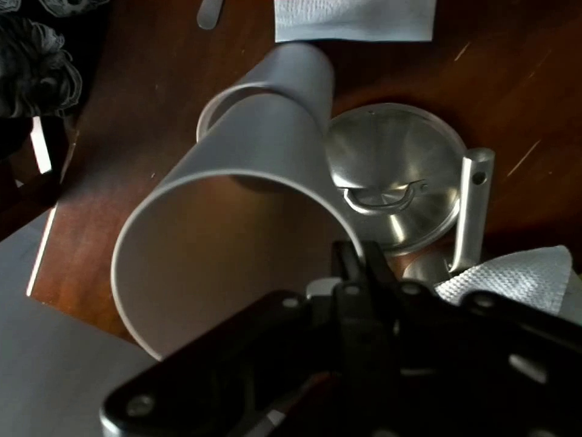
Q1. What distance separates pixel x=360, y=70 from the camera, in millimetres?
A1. Approx. 437 millimetres

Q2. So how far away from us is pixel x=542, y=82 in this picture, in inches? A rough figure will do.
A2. Approx. 17 inches

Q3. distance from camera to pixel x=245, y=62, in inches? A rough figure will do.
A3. Approx. 17 inches

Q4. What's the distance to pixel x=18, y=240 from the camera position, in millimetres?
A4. Approx. 1309 millimetres

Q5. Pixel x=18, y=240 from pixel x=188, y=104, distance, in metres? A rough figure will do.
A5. Approx. 1.11 metres

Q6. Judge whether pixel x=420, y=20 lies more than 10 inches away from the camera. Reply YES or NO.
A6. YES

